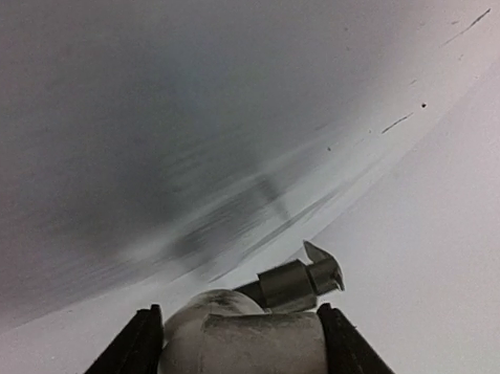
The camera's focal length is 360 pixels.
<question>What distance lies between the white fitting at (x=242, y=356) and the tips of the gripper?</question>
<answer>Roughly 0.9 inches</answer>
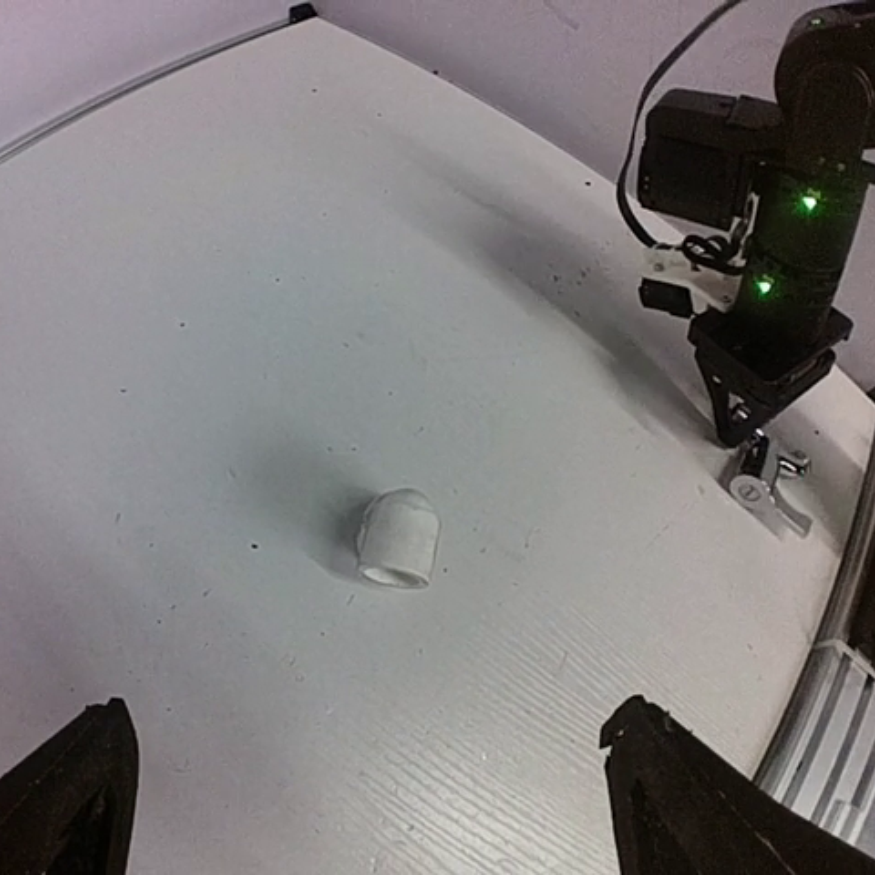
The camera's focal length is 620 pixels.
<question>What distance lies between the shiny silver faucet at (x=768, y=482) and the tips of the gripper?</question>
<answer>Roughly 14.7 inches</answer>
